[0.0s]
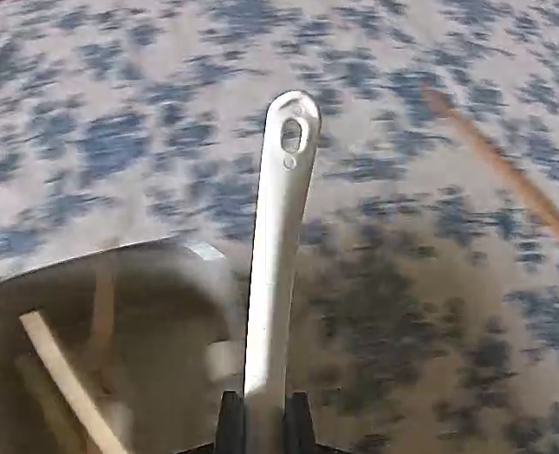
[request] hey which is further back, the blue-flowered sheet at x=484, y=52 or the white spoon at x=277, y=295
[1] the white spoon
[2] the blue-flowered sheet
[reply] 2
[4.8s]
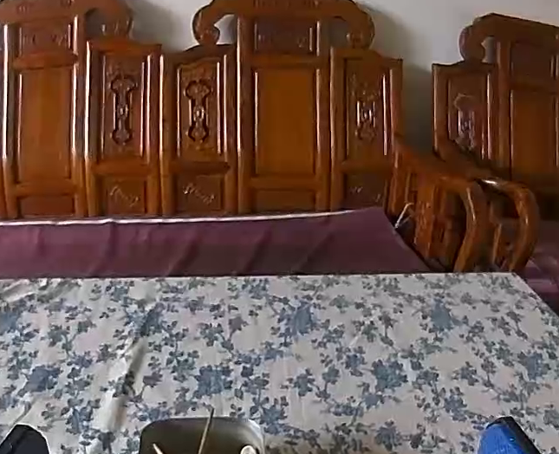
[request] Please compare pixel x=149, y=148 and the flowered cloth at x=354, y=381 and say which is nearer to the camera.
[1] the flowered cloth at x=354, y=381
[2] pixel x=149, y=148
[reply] 1
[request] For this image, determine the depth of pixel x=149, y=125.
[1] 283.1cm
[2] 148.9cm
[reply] 2
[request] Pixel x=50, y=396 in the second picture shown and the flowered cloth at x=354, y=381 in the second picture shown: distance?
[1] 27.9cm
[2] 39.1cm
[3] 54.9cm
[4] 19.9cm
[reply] 2
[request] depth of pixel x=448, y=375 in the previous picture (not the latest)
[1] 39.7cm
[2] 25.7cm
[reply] 2
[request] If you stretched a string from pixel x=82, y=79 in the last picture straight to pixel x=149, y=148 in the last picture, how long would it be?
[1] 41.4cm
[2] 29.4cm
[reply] 2
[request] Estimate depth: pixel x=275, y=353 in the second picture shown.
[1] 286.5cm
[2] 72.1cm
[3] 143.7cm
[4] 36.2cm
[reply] 2
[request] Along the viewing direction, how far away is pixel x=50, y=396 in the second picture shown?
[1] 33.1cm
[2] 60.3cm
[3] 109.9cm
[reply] 2
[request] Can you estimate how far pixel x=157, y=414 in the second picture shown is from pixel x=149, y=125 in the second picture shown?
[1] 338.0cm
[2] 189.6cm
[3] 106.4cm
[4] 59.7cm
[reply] 3
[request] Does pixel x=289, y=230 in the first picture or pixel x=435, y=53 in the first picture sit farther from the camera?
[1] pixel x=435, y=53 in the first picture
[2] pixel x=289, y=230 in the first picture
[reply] 1
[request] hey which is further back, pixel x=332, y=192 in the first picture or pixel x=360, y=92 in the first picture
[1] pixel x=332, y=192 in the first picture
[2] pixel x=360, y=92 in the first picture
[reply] 2
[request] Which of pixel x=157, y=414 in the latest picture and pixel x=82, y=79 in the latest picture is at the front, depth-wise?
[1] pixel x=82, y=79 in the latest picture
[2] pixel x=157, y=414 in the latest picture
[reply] 2
